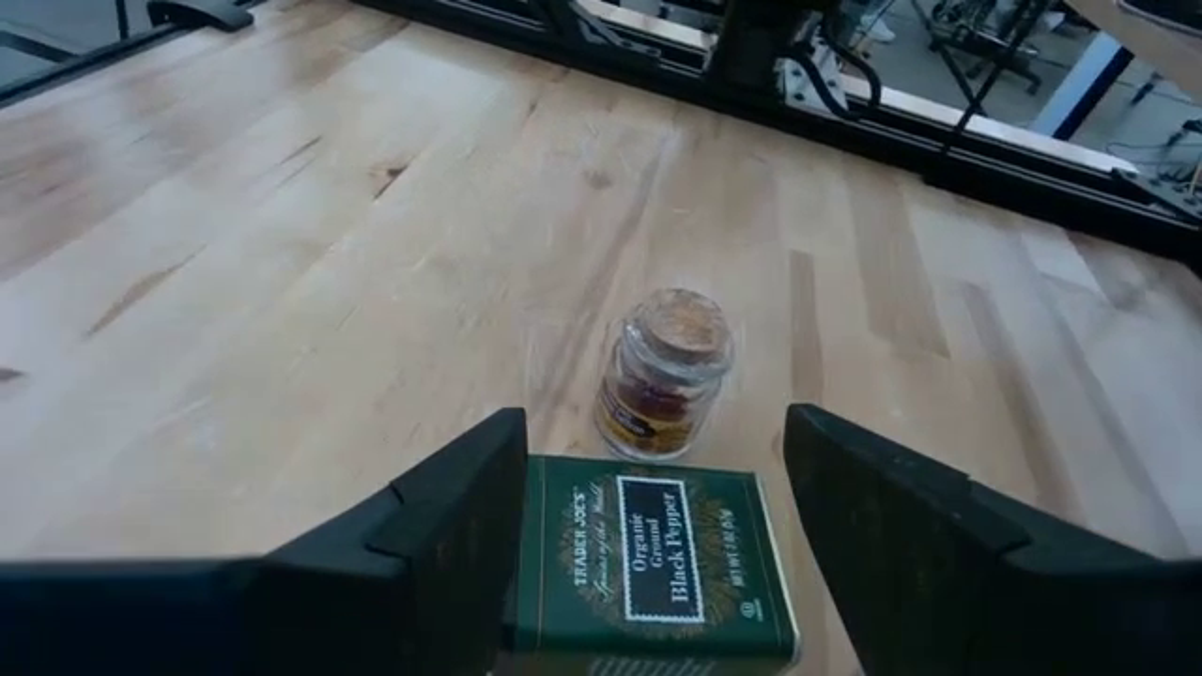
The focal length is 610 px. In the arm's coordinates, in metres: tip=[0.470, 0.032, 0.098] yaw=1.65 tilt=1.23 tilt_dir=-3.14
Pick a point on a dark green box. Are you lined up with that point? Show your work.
Dark green box: at (648, 598)
Where the gripper would land if it went straight down: (581, 611)
Gap right in the picture ≈ 0.017 m
Gap up in the picture ≈ 0.005 m
Picture right, in the arm's axes = (cos(yaw), sin(yaw)) = (cos(1.65), sin(1.65)) = (-0.079, 0.997)
Picture up, in the arm's axes = (-sin(yaw), cos(yaw)) = (-0.997, -0.079)
Move = gap right · picture right + gap up · picture up = 0.017 · (-0.079, 0.997) + 0.005 · (-0.997, -0.079) = (-0.006, 0.017) m
New position = tip + move = (0.470, 0.032) + (-0.006, 0.017) = (0.464, 0.049) m
Length of the move = √((-0.006)² + 0.017²) = 0.018 m
Lined up (within 0.02 m)? 0.018 < 0.02, so yes
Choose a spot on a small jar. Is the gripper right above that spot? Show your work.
Small jar: at (669, 359)
Where the gripper would land if it went straight down: (581, 611)
Gap right in the picture ≈ 0.022 m
Gap up in the picture ≈ 0.073 m
Picture right, in the arm's axes = (cos(yaw), sin(yaw)) = (cos(1.65), sin(1.65)) = (-0.079, 0.997)
Picture up, in the arm's axes = (-sin(yaw), cos(yaw)) = (-0.997, -0.079)
Move = gap right · picture right + gap up · picture up = 0.022 · (-0.079, 0.997) + 0.073 · (-0.997, -0.079) = (-0.075, 0.016) m
New position = tip + move = (0.470, 0.032) + (-0.075, 0.016) = (0.395, 0.048) m
Length of the move = √((-0.075)² + 0.016²) = 0.077 m
Lined up (within 0.02 m)? 0.077 ≥ 0.02, so no
